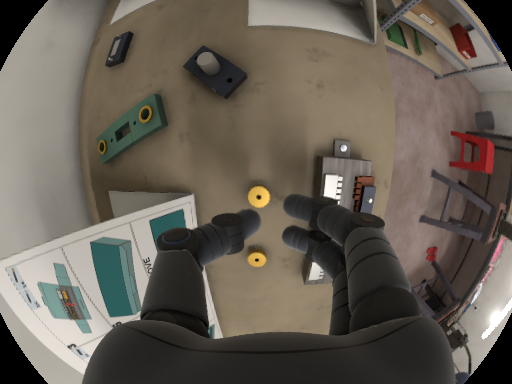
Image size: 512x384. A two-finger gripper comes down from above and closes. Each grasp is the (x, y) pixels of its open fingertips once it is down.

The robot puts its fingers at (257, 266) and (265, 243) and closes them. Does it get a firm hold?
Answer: Yes

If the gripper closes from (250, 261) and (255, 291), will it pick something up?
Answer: No

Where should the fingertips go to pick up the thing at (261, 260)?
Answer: [[240, 253], [273, 256]]

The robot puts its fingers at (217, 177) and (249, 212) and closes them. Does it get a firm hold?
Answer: No

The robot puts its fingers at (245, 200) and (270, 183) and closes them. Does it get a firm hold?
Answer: Yes

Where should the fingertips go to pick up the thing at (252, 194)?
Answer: [[240, 190], [278, 197]]

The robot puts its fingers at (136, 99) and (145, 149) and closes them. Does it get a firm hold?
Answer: Yes

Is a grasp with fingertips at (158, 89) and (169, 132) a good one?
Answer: No

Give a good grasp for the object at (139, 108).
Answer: [[125, 108], [134, 155]]

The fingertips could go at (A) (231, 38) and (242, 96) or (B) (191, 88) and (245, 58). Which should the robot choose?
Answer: B

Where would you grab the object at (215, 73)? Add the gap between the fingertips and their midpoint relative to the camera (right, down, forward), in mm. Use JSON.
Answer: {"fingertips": [[196, 87], [229, 52]], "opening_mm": 62, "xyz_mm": [-53, -151, 167]}

